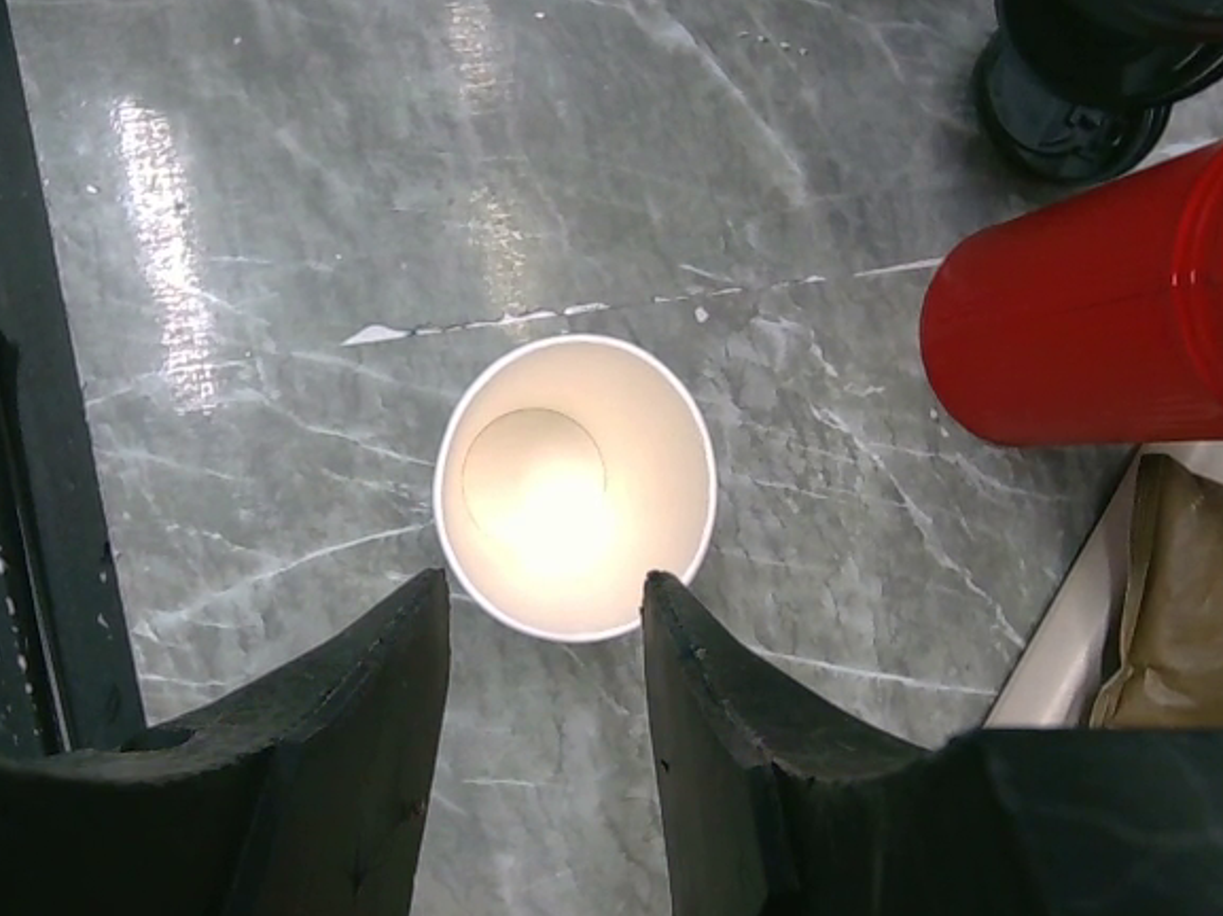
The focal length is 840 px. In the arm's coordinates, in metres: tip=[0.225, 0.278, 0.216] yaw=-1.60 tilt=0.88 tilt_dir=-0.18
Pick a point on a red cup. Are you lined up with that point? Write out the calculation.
Red cup: pixel (1079, 323)
Spot straight below the gripper: (481, 530)
Error right in the image ≈ 0.210 m
Error up in the image ≈ 0.077 m
Image right, in the arm's axes = (cos(yaw), sin(yaw)) = (cos(-1.60), sin(-1.60)) = (-0.029, -1.000)
Image up, in the arm's axes = (-sin(yaw), cos(yaw)) = (1.000, -0.029)
Move = error right × image right + error up × image up = 0.210 × (-0.029, -1.000) + 0.077 × (1.000, -0.029) = (0.071, -0.212) m
Goal = tip + move = (0.225, 0.278) + (0.071, -0.212) = (0.296, 0.066) m
Length of the move = √(0.071² + (-0.212)²) = 0.224 m
Lined up (within 0.02 m)? 0.224 ≥ 0.02, so no
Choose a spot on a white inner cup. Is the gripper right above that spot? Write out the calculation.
White inner cup: pixel (575, 461)
Spot straight below the gripper: (481, 530)
Error right in the image ≈ 0.039 m
Error up in the image ≈ 0.029 m
Image right, in the arm's axes = (cos(yaw), sin(yaw)) = (cos(-1.60), sin(-1.60)) = (-0.029, -1.000)
Image up, in the arm's axes = (-sin(yaw), cos(yaw)) = (1.000, -0.029)
Move = error right × image right + error up × image up = 0.039 × (-0.029, -1.000) + 0.029 × (1.000, -0.029) = (0.028, -0.040) m
Goal = tip + move = (0.225, 0.278) + (0.028, -0.040) = (0.253, 0.238) m
Length of the move = √(0.028² + (-0.040)²) = 0.049 m
Lined up (within 0.02 m)? 0.049 ≥ 0.02, so no
